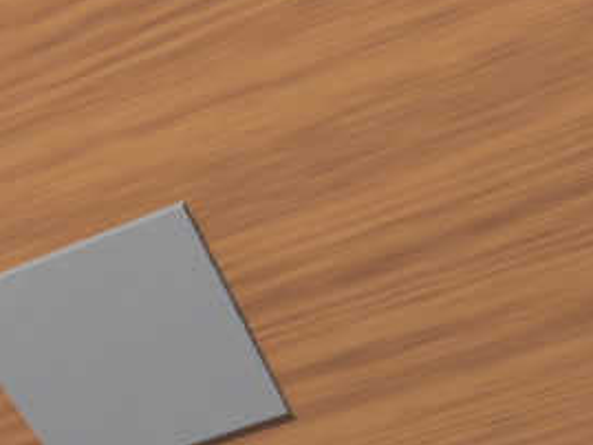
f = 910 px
(1) Camera distance of the surface at (93, 9)?
Solution: 11.5in
(2) farther from camera: the surface at (322, 406) or the surface at (303, 137)?
Solution: the surface at (322, 406)
(3) Between the surface at (303, 137) and the tile near (120, 344), how far is it?
Solution: 4.2in
(4) Camera-to-surface at (395, 82) range?
Solution: 12.2in
(5) What is the Euclidean distance between the surface at (300, 300) and the surface at (322, 406)?
Solution: 2.0in
(6) What's the camera depth reading for the tile near (120, 344)?
Solution: 13.5in
(7) Camera distance of the surface at (300, 300)?
Solution: 13.6in
